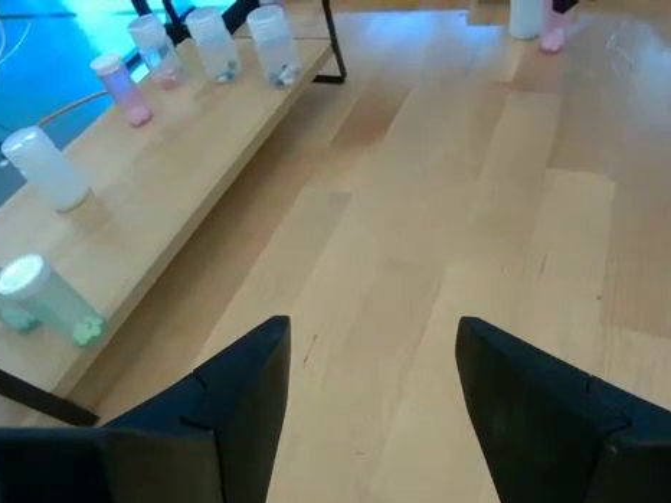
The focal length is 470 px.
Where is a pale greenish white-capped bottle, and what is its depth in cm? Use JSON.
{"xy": [30, 283], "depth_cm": 24.2}
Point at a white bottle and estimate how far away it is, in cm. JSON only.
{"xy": [49, 173], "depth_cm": 36.2}
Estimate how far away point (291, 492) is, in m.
0.250
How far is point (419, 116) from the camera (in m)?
0.433
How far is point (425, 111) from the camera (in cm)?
43.7
